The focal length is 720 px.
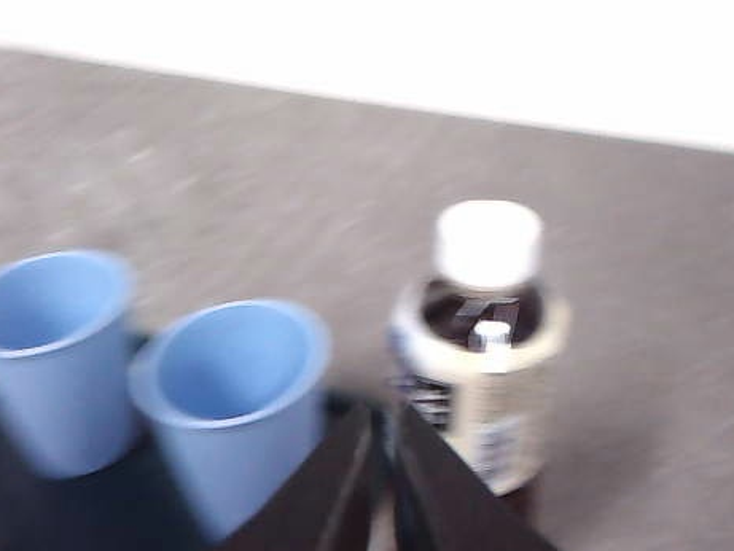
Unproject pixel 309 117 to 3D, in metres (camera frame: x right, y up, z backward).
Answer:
(-0.062, 0.173, -0.777)

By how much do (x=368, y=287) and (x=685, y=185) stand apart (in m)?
0.310

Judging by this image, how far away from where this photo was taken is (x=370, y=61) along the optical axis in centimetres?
78.4

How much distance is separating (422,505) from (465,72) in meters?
0.708

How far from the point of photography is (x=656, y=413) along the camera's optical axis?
1.435 ft

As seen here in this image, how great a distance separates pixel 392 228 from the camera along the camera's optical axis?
606mm

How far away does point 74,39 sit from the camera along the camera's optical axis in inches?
36.84

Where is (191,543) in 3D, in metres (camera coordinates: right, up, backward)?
(-0.091, -0.139, -0.380)

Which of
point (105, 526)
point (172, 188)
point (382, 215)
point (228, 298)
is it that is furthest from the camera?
point (172, 188)

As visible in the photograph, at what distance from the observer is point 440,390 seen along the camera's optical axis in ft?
0.821

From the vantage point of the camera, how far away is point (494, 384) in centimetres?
24.4

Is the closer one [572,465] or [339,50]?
[572,465]

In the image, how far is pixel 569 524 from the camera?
38.2cm

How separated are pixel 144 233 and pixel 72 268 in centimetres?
21.4

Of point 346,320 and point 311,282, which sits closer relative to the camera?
point 346,320

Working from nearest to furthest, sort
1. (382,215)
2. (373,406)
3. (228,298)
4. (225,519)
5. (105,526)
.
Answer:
1. (225,519)
2. (105,526)
3. (373,406)
4. (228,298)
5. (382,215)

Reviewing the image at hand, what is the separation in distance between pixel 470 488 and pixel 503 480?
0.198m

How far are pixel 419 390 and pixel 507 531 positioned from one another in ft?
0.578

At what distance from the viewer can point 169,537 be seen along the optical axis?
1.258 ft

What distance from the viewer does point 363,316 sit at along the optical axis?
1.710ft

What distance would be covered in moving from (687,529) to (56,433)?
0.336 m

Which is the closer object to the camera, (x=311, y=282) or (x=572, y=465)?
(x=572, y=465)

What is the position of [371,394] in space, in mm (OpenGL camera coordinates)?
(3, -76, -462)
